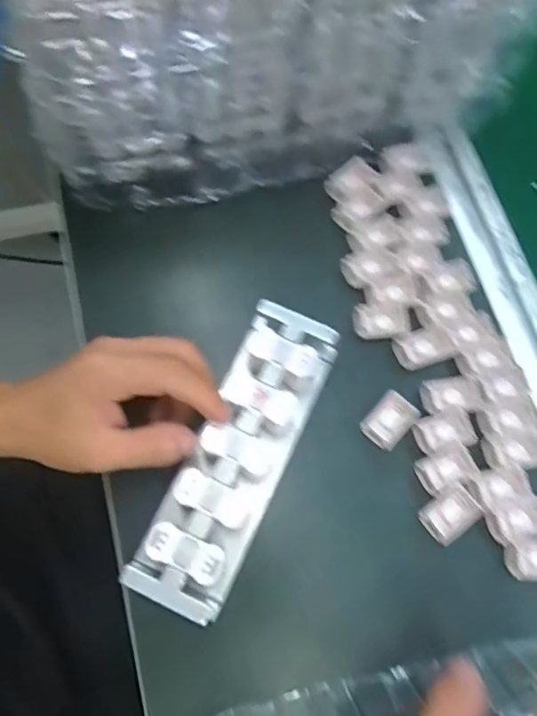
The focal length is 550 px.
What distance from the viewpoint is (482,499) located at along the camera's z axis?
1.164 feet

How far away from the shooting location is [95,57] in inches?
12.21

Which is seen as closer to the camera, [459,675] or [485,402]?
[459,675]

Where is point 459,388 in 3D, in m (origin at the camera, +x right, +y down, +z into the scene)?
(0.131, 0.021, 0.379)

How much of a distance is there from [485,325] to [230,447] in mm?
199

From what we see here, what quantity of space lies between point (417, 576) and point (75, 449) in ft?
0.747

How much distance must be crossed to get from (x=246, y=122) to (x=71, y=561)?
1.196 ft

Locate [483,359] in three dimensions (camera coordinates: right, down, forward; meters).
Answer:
(0.152, 0.001, 0.389)

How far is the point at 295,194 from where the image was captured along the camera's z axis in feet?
1.428

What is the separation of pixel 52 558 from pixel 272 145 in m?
0.370

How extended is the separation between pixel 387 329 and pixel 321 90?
175mm

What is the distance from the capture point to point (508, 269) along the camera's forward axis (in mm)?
417

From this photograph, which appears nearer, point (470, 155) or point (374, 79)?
point (374, 79)

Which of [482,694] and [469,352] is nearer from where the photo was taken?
[482,694]

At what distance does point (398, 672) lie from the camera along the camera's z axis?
0.329m

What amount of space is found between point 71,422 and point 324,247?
9.45 inches

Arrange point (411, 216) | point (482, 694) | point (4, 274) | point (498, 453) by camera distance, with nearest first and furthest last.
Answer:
point (482, 694), point (498, 453), point (411, 216), point (4, 274)

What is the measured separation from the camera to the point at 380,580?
1.153ft

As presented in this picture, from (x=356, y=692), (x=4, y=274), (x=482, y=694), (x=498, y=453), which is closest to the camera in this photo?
(x=482, y=694)

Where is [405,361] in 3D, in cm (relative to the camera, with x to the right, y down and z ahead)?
(9.7, 0.2, 38.8)

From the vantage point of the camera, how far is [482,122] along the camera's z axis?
450mm

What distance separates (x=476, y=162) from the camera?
45.1 cm

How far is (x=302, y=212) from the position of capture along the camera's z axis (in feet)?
1.450
